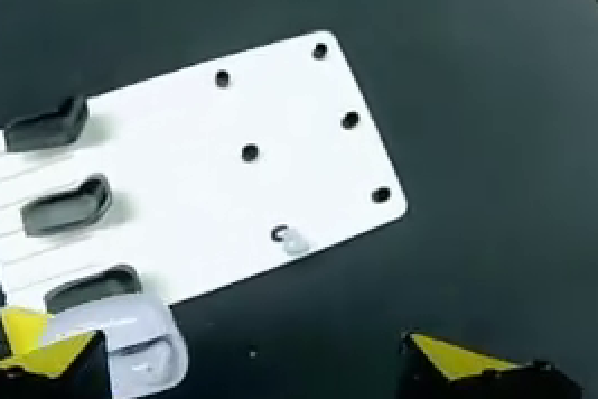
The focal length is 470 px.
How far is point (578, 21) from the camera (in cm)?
43.1
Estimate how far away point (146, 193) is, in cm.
32.4
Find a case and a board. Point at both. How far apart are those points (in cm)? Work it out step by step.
Case: pixel (137, 344), depth: about 15.5 cm
Board: pixel (202, 142), depth: about 33.8 cm
Offset across the image: about 7.9 cm
Depth offset = 33.8 - 15.5 = 18.3 cm
Straight-line distance = sqrt(offset across the image^2 + depth offset^2) = sqrt(7.9^2 + 18.3^2) = 19.9 cm
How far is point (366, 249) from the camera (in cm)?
33.8
